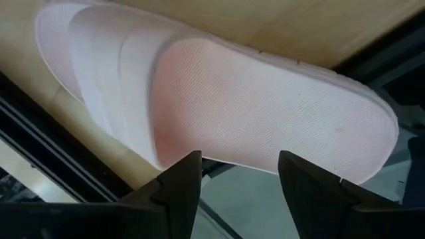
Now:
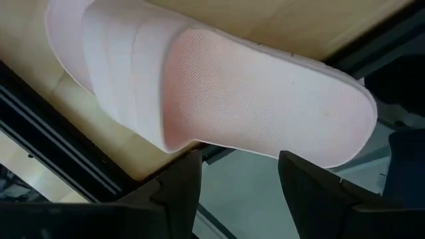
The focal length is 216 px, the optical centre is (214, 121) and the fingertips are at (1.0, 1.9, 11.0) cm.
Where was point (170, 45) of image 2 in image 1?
[160, 56]
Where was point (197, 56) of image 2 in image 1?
[193, 66]
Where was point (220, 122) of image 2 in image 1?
[219, 137]
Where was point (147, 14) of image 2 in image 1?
[136, 23]
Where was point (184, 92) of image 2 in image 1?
[181, 105]
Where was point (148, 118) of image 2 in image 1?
[137, 131]
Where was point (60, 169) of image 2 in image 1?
[61, 180]
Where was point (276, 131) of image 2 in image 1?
[281, 146]
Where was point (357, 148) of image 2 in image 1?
[377, 166]
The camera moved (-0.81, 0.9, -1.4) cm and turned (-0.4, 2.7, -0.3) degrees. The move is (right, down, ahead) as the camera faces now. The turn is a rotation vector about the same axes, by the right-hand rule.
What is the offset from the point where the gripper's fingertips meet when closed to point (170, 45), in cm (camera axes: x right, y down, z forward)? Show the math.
In image 1: (160, 56)
Lens distortion: small
Without the rotation = (160, 56) rotated by (0.4, -2.7, 0.3) degrees = (149, 53)
Disparity in x = 149 - 170 = -21 px
Pixels from centre = 149 - 214 = -65 px
Depth = (focal length * move right - pixels from centre * move ahead) / disparity = (216 * (-0.81) - (-65) * (-1.4)) / (-21) = (-174.96 - 91) / (-21) = -265.96 / (-21) = 12.7 cm
Right of the camera = (x - centre x) * depth / focal length = (170 - 214) * 12.7 / 216 = -2.6 cm
Down from the camera = (y - centre y) * depth / focal length = (45 - 121) * 12.7 / 216 = -4.5 cm
Offset = (right, down, depth) - fingertips = (-2.6, -4.5, 12.7) - (1.0, 1.9, 11.0) = (-3.6, -6.4, 1.7) cm
Between the fingers? no
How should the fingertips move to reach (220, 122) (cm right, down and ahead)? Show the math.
In image 1: (219, 137)
Lens distortion: small
Without the rotation = (219, 137) rotated by (0.4, -2.7, 0.3) degrees = (209, 135)
Disparity in y = 135 - 122 = 13 px
Pixels from centre = 135 - 121 = 14 px
Depth = (focal length * move down - pixels from centre * move ahead) / disparity = (216 * 0.9 - 14 * (-1.4)) / 13 = (194.4 - (-19.6)) / 13 = 214 / 13 = 16.5 cm
Right of the camera = (x - centre x) * depth / focal length = (220 - 214) * 16.5 / 216 = 0.5 cm
Down from the camera = (y - centre y) * depth / focal length = (122 - 121) * 16.5 / 216 = 0.1 cm
Offset = (right, down, depth) - fingertips = (0.5, 0.1, 16.5) - (1.0, 1.9, 11.0) = (-0.5, -1.8, 5.5) cm
Between the fingers? no
